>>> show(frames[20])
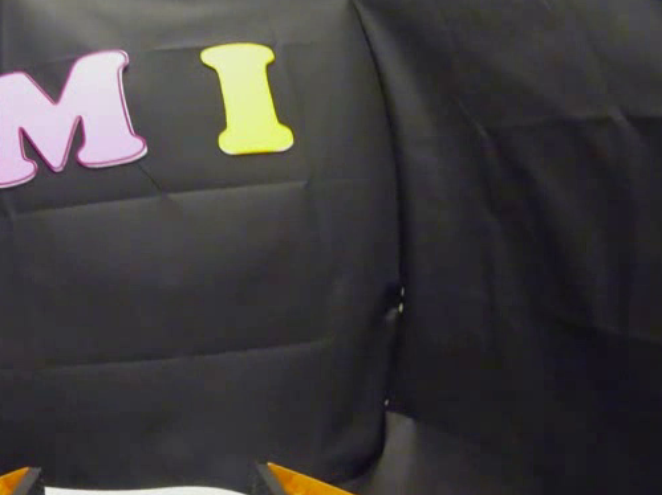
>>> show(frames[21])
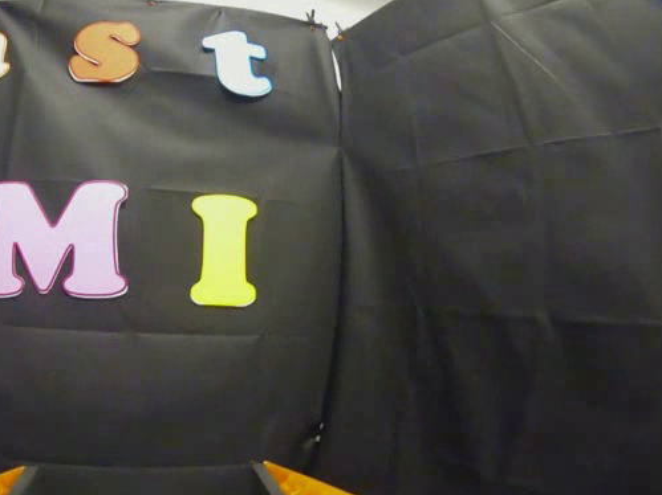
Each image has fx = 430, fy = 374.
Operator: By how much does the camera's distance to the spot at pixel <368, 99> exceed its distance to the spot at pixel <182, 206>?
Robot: 20.4 centimetres.
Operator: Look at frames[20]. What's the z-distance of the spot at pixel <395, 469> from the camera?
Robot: 112.0 centimetres.
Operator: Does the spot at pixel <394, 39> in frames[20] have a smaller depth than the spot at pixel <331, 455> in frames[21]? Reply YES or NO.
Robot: YES.
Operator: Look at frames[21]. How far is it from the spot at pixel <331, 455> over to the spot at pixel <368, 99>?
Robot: 117.2 centimetres.
